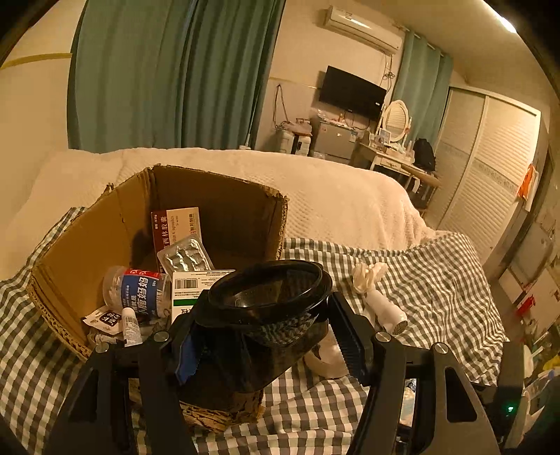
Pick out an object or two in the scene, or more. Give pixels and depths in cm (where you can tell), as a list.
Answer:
- black plastic cup (269, 304)
- blister pack (185, 253): 28.3 cm
- open cardboard box (87, 245): 18.3 cm
- pill bottle (139, 292): 21.5 cm

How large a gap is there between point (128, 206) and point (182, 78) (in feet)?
6.970

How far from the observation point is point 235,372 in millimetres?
82

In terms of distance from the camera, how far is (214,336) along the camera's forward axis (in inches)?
3.28

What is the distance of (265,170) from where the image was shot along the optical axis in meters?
0.525

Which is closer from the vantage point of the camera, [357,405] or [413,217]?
[357,405]

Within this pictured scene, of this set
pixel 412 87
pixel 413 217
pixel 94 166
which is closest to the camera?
pixel 94 166

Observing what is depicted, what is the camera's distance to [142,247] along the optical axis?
11.98 inches

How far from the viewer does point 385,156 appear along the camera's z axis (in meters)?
1.777

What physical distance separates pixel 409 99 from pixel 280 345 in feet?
9.005

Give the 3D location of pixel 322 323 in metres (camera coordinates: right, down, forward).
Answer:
(0.026, 0.043, 0.102)

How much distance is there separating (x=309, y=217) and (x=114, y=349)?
0.428m

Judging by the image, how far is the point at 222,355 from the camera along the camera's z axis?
0.083 meters

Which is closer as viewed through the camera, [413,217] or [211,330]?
[211,330]

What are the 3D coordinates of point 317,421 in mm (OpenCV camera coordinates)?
(46, 182, 155)

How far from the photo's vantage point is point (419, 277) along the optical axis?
37.3 centimetres

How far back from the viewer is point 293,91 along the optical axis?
5.796 ft

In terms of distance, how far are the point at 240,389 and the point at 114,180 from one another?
0.542m
